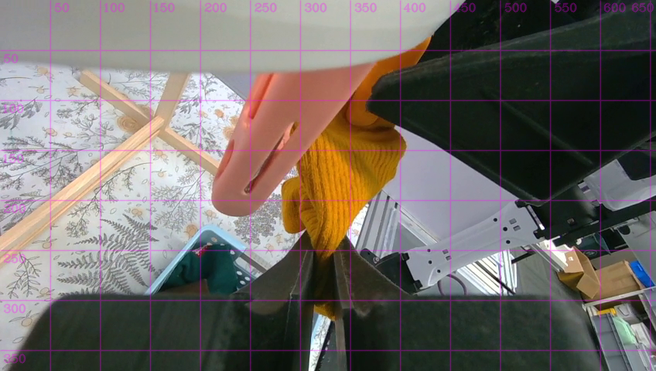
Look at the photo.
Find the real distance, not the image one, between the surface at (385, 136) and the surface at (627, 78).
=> roughly 8.0 cm
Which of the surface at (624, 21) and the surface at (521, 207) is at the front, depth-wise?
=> the surface at (624, 21)
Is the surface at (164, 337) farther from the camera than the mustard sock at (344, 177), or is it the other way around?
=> the mustard sock at (344, 177)
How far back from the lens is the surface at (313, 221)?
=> roughly 11.8 cm
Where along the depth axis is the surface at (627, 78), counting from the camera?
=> roughly 10.5 cm
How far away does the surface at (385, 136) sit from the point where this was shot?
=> roughly 13.5 cm
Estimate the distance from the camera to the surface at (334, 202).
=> roughly 11.7 cm
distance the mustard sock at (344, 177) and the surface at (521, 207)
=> roughly 42.4 cm
